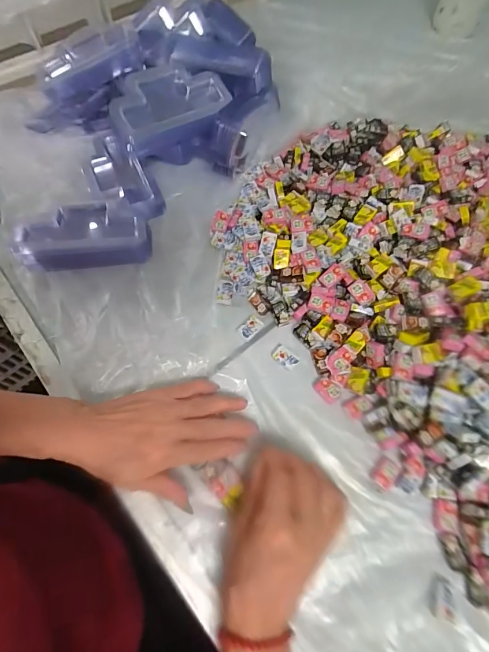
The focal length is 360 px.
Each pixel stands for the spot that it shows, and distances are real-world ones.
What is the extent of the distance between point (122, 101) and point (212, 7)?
209mm

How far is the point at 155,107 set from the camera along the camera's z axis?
16.93 inches

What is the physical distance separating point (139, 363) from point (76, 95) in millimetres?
384

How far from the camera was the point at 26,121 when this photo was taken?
1.580 ft

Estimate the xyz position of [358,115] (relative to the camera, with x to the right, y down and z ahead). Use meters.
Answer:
(0.152, -0.279, 0.480)

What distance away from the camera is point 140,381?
36.9cm

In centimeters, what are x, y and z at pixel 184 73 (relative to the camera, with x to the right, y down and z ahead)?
(-7.1, -29.8, 43.1)

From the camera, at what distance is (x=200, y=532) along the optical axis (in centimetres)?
31.4

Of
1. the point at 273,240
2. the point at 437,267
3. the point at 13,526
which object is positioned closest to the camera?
the point at 13,526

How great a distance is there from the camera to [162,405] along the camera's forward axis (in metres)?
0.334

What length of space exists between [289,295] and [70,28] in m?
0.480

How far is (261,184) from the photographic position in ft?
1.510

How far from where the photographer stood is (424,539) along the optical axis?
0.318 meters

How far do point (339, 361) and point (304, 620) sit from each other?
0.218m

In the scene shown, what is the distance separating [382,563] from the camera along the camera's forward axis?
0.309 metres

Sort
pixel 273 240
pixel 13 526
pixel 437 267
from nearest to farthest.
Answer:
pixel 13 526, pixel 437 267, pixel 273 240

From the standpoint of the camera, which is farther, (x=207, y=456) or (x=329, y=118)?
(x=329, y=118)

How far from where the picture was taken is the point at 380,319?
1.214 ft

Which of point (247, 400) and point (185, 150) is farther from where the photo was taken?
point (185, 150)

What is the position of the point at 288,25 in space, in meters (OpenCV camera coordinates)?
(0.062, -0.418, 0.505)

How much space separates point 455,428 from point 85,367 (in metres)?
0.360

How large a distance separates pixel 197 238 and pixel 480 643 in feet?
1.509

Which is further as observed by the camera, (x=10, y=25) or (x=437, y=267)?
(x=10, y=25)
